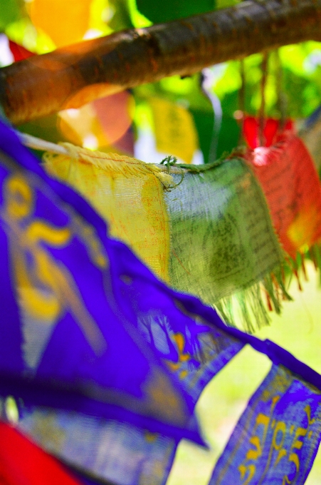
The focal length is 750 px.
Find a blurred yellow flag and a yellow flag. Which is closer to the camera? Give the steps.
Blurred yellow flag: at (174, 129), depth ≈ 126.2 cm
Yellow flag: at (122, 199), depth ≈ 64.7 cm
Depths: 64.7 < 126.2
Answer: yellow flag
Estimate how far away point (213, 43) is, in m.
0.89
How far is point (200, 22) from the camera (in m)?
0.89
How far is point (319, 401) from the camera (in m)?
0.60
